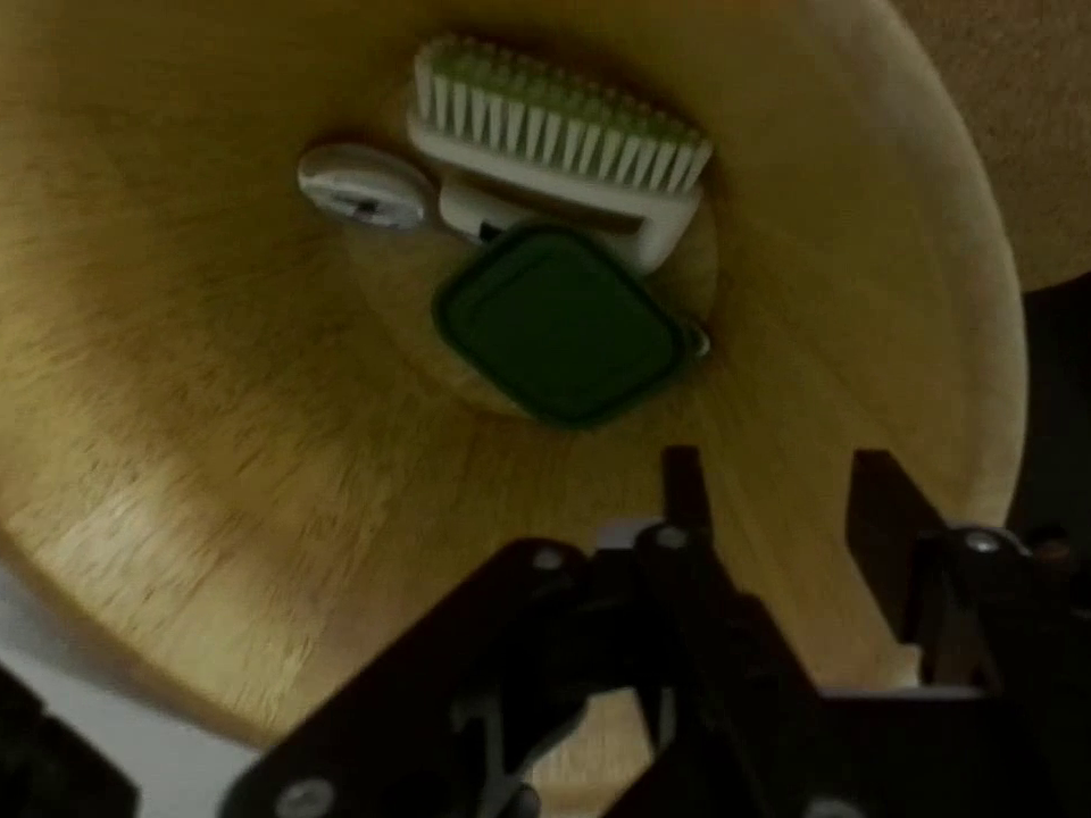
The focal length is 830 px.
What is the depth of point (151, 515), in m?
0.296
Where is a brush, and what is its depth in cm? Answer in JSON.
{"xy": [565, 131], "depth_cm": 28.3}
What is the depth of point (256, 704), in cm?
29.2
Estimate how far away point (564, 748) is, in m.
0.277
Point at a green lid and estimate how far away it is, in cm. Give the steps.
Pixel: (565, 325)
Opposite edges: (478, 254), (642, 400)
Apparent span = sqrt((642 - 478)**2 + (400 - 254)**2) = 220 px
Real span ~ 8.9 cm
Distance = focal length * real span / apparent span = 830 * 8.9 / 220 = 33.6 cm
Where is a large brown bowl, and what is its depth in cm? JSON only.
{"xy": [227, 544], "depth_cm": 31.2}
